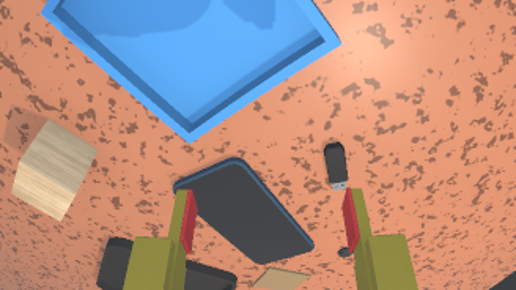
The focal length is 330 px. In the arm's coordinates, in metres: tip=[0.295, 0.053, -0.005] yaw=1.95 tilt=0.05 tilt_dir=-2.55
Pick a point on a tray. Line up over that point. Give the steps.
Tray: pixel (187, 3)
Spot straight below the gripper: (269, 88)
Offset right in the picture ≈ -0.049 m
Offset up in the picture ≈ 0.056 m
Picture right, in the arm's axes = (cos(yaw), sin(yaw)) = (cos(1.95), sin(1.95)) = (-0.370, 0.929)
Picture up, in the arm's axes = (-sin(yaw), cos(yaw)) = (-0.929, -0.370)
Move = offset right * picture right + offset up * picture up = -0.049 * (-0.370, 0.929) + 0.056 * (-0.929, -0.370) = (-0.034, -0.066) m
Goal = tip + move = (0.295, 0.053) + (-0.034, -0.066) = (0.261, -0.013) m
Distance to move = sqrt((-0.034)^2 + (-0.066)^2) = 0.074 m
Already lined up (within 0.02 m)? 0.074 >= 0.02, so no
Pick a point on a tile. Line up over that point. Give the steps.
Tile: pixel (280, 279)
Spot straight below the gripper: (269, 88)
Offset right in the picture ≈ 0.013 m
Offset up in the picture ≈ -0.292 m
Picture right, in the arm's axes = (cos(yaw), sin(yaw)) = (cos(1.95), sin(1.95)) = (-0.370, 0.929)
Picture up, in the arm's axes = (-sin(yaw), cos(yaw)) = (-0.929, -0.370)
Move = offset right * picture right + offset up * picture up = 0.013 * (-0.370, 0.929) + (-0.292) * (-0.929, -0.370) = (0.266, 0.120) m
Goal = tip + move = (0.295, 0.053) + (0.266, 0.120) = (0.561, 0.173) m
Distance to move = sqrt(0.266^2 + 0.120^2) = 0.292 m
Already lined up (within 0.02 m)? 0.292 >= 0.02, so no
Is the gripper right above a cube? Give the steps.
Cube: pixel (52, 169)
Spot straight below the gripper: (269, 88)
Offset right in the picture ≈ -0.171 m
Offset up in the picture ≈ -0.045 m
Picture right, in the arm's axes = (cos(yaw), sin(yaw)) = (cos(1.95), sin(1.95)) = (-0.370, 0.929)
Picture up, in the arm's axes = (-sin(yaw), cos(yaw)) = (-0.929, -0.370)
Move = offset right * picture right + offset up * picture up = -0.171 * (-0.370, 0.929) + (-0.045) * (-0.929, -0.370) = (0.105, -0.142) m
Goal = tip + move = (0.295, 0.053) + (0.105, -0.142) = (0.400, -0.089) m
Distance to move = sqrt(0.105^2 + (-0.142)^2) = 0.177 m
Lined up (within 0.02 m)? 0.177 >= 0.02, so no
